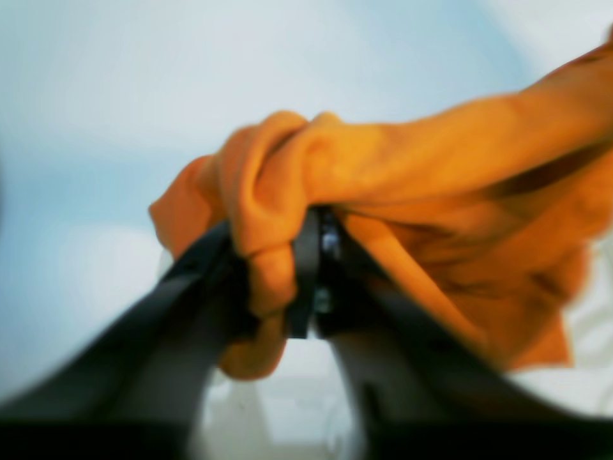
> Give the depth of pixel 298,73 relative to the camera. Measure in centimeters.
Approximately 28.2 cm
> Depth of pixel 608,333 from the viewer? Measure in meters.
Approximately 0.267 m
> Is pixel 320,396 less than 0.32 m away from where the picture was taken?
Yes
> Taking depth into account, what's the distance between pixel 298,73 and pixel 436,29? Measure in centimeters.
Approximately 12.6 cm
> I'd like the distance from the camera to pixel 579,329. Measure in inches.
Approximately 10.5 in
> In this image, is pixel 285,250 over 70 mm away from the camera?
Yes
